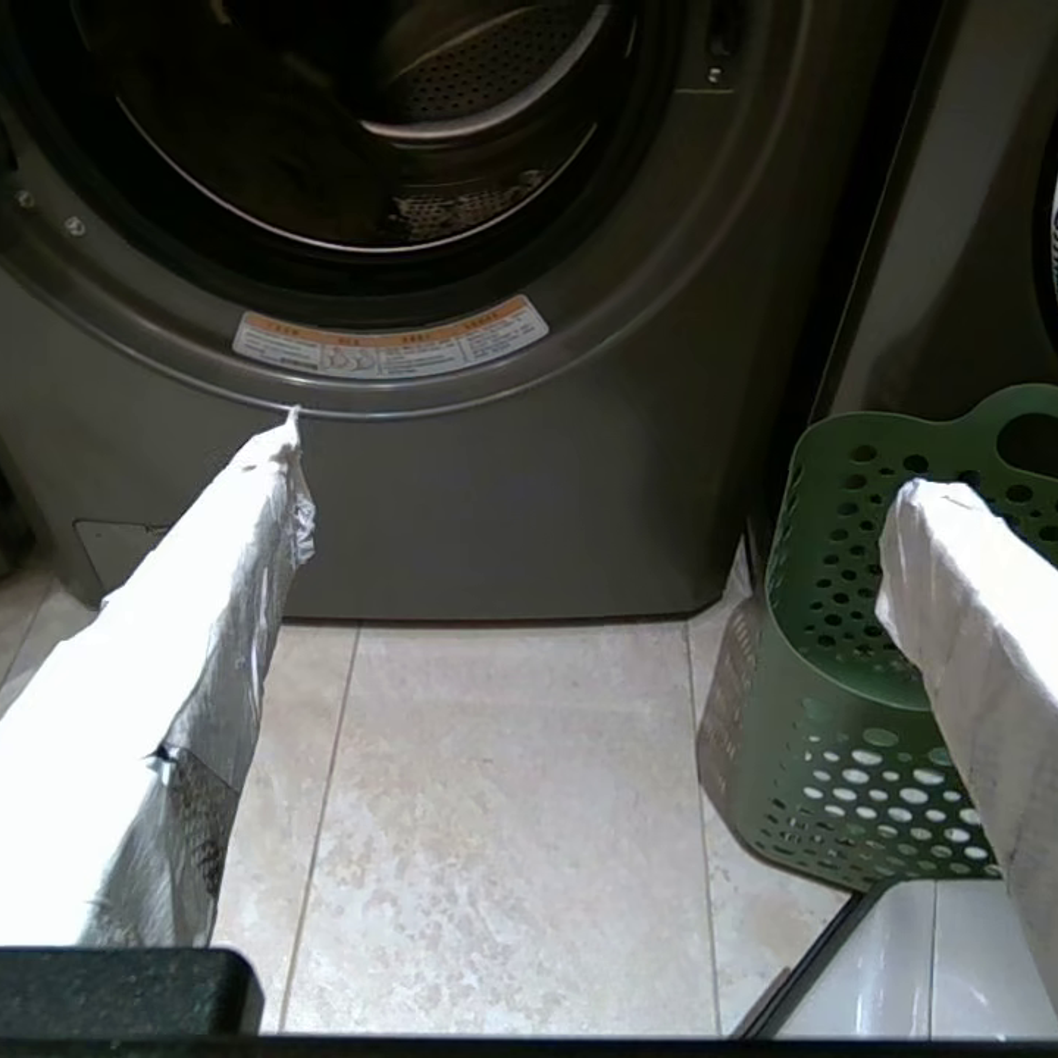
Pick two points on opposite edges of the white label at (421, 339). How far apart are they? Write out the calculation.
Real size ≈ 24.3 cm
Edges: (237, 351), (546, 331)
Size in pixels = sqrt((546 - 237)^2 + (351 - 331)^2) = 310 px
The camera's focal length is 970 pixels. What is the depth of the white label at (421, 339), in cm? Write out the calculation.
Distance from the camera = focal length * real size / size in pixels = 970 * 24.3 / 310 = 76.0 cm
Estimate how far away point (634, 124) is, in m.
0.64
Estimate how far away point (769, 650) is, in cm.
62.4
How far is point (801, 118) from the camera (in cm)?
60.0
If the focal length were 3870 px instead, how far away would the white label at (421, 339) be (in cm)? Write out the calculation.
Distance from the camera = focal length * real size / size in pixels = 3870 * 24.3 / 310 = 303.4 cm
